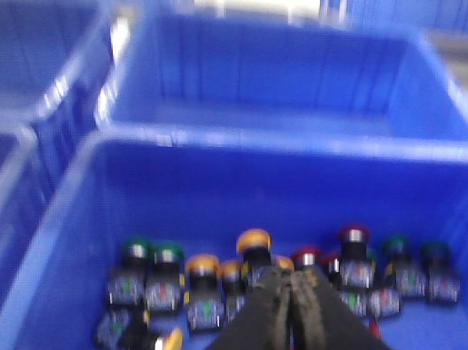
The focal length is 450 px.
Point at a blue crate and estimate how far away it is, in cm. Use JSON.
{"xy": [198, 70], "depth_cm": 70.2}
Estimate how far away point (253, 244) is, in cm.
48.0
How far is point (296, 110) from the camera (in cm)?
75.9
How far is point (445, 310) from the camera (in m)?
0.516
